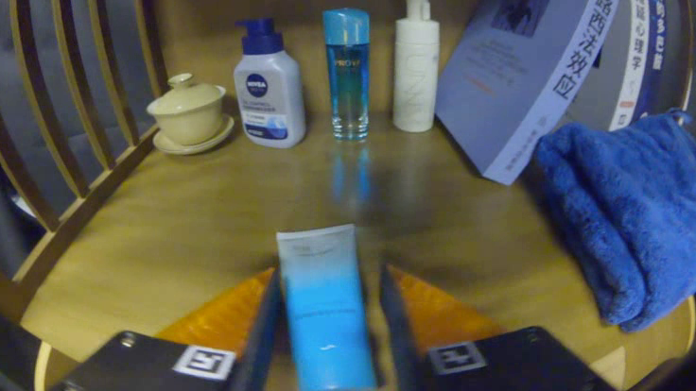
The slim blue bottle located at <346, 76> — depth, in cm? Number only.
25.7

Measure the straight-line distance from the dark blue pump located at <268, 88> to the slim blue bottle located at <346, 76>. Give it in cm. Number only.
7.1

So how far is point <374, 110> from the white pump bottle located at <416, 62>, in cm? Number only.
10.1

